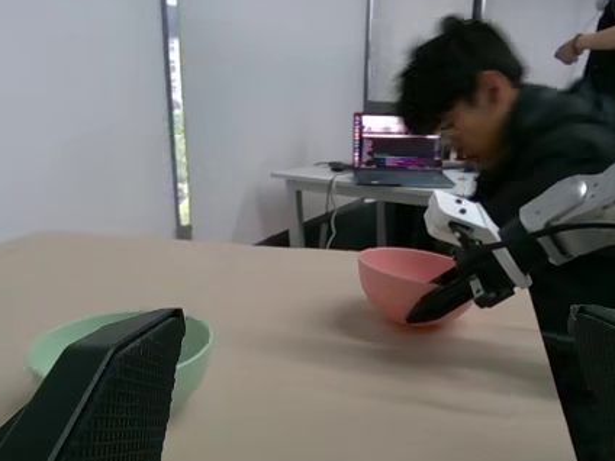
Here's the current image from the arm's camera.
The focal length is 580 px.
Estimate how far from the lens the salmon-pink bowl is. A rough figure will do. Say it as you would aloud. Fifty-one centimetres.
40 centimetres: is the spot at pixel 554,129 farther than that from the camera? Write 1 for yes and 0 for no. 1
